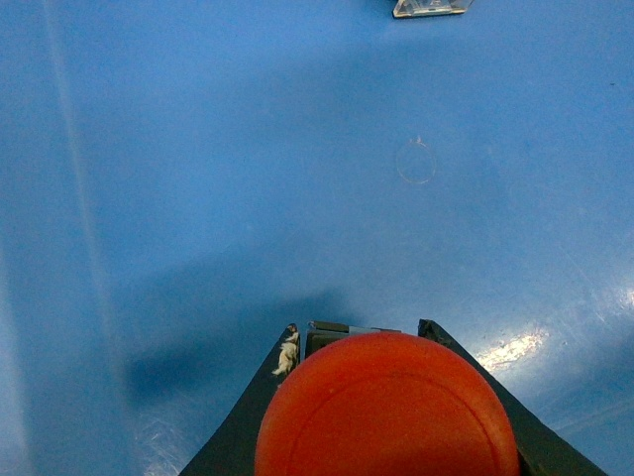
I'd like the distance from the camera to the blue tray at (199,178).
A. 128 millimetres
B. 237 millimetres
A
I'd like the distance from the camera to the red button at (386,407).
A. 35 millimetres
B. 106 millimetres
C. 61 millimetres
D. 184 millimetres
C
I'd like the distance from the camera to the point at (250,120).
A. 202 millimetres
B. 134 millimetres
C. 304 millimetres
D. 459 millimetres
B
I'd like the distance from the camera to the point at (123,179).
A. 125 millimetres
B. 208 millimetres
A
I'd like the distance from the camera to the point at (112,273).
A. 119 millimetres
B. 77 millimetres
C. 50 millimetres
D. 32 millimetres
A
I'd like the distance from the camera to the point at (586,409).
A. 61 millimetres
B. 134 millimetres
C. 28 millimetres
B
